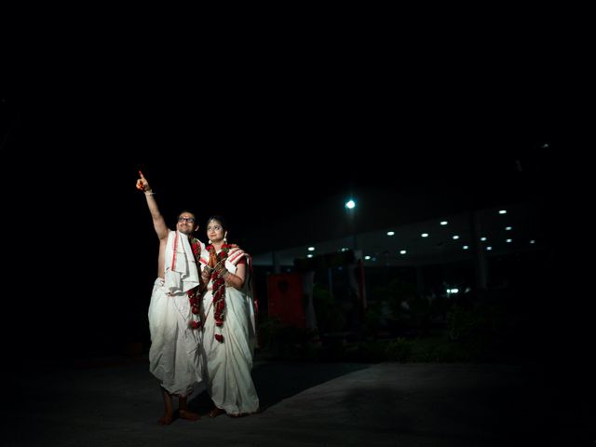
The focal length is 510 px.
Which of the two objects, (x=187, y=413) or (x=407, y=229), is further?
(x=407, y=229)

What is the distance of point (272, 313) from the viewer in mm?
13000

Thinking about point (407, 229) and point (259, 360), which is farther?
point (407, 229)

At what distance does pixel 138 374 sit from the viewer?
9086 millimetres

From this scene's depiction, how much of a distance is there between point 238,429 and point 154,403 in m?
2.21

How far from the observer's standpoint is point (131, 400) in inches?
250

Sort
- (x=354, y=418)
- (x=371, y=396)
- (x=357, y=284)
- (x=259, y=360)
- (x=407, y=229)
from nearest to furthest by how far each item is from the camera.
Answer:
1. (x=354, y=418)
2. (x=371, y=396)
3. (x=259, y=360)
4. (x=357, y=284)
5. (x=407, y=229)

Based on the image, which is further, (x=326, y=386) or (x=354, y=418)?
(x=326, y=386)

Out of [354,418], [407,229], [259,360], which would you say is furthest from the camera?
[407,229]

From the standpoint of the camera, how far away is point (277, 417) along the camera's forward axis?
4754 millimetres

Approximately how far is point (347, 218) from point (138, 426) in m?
14.2

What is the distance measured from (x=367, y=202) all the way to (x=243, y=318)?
42.5 ft

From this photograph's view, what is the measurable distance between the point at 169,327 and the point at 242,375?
2.78 feet

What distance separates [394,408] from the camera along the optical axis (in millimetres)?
4801

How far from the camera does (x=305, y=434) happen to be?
3.99 meters

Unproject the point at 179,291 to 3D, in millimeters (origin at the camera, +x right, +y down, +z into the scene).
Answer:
(-1123, 638, 4816)

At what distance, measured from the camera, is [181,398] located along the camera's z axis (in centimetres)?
485

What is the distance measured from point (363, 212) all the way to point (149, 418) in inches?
528

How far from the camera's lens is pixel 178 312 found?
4.82 metres

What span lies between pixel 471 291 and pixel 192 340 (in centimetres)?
1287

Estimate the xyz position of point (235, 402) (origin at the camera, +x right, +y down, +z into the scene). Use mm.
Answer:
(-597, 1702, 4836)

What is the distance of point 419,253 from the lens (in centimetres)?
2806

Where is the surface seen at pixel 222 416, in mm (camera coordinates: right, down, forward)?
(-733, 1866, 4918)
